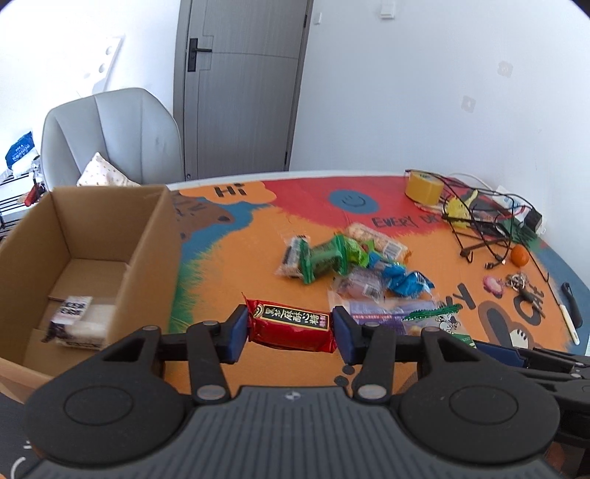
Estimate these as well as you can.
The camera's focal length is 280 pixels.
From the look of it, the point at (399, 261) is 326 mm from the camera.
The distance from the camera to the point at (320, 179) exceeds that to the point at (210, 302) by 279 mm.
Of the point at (152, 285) and the point at (330, 355), the camera is farther from the point at (330, 355).
